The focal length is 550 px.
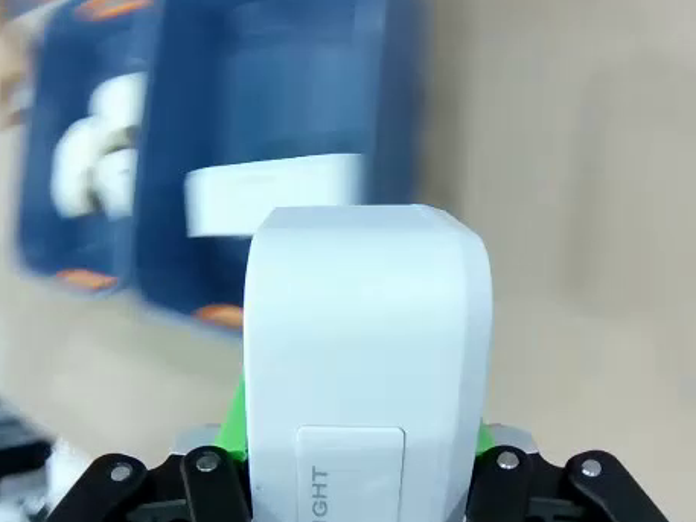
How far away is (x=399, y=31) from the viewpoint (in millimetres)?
327

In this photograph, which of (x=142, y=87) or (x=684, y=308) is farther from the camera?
(x=142, y=87)

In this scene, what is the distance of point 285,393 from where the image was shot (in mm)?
93

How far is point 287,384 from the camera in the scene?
0.093m

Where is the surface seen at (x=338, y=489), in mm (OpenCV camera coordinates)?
(-2, 41, 95)

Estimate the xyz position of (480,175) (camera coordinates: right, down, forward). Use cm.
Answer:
(8.8, -5.6, 36.0)

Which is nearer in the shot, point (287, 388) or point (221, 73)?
point (287, 388)

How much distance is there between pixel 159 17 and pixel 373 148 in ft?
0.733

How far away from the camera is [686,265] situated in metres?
0.293

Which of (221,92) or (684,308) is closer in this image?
(684,308)

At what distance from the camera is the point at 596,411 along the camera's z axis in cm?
31.9

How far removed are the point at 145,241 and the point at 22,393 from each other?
0.465m

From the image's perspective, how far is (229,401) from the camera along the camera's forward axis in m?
0.474

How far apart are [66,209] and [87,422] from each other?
253 mm

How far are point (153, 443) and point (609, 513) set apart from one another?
0.529 metres

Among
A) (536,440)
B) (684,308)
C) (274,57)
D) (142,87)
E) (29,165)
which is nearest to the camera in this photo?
(684,308)

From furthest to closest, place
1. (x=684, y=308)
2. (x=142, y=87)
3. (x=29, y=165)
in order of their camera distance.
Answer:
(x=29, y=165), (x=142, y=87), (x=684, y=308)

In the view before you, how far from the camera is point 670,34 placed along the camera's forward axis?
29.0 cm

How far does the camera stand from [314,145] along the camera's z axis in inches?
16.43

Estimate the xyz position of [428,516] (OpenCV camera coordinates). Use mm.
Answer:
(15, 48, 96)

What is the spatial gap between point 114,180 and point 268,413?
45.0cm

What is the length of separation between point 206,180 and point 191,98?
99 millimetres

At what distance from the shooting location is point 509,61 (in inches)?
13.64
